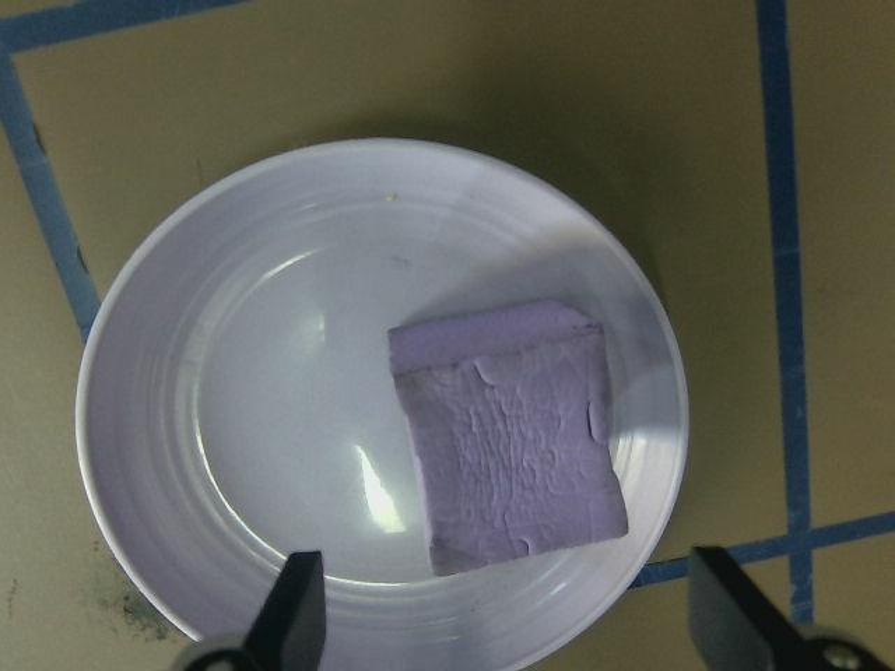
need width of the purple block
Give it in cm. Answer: 5.4 centimeters
